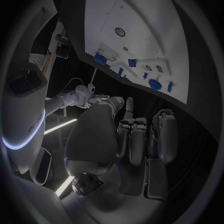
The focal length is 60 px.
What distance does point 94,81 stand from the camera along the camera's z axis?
3.991ft

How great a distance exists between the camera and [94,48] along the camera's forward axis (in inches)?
8.38

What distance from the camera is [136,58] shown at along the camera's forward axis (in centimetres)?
15.2

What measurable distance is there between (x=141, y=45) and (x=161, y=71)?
0.268 ft

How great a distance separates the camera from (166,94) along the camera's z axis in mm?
240

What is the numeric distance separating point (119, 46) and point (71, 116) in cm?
152.5

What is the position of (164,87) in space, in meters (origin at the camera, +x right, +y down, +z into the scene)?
(0.222, -0.083, 0.213)

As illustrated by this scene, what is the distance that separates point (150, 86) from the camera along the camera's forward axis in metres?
0.251

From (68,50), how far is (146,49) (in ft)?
4.646

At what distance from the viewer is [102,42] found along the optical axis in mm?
154

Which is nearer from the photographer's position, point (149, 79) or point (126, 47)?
point (126, 47)

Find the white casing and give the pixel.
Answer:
(29, 128)

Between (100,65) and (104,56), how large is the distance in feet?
0.976

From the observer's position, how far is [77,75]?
109.8 centimetres

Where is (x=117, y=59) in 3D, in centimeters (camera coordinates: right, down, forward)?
(2.1, -17.9, 23.6)

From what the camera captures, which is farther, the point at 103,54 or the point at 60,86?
the point at 60,86

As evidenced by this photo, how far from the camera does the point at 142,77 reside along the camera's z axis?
10.92 inches

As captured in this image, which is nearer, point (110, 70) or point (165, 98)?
point (165, 98)
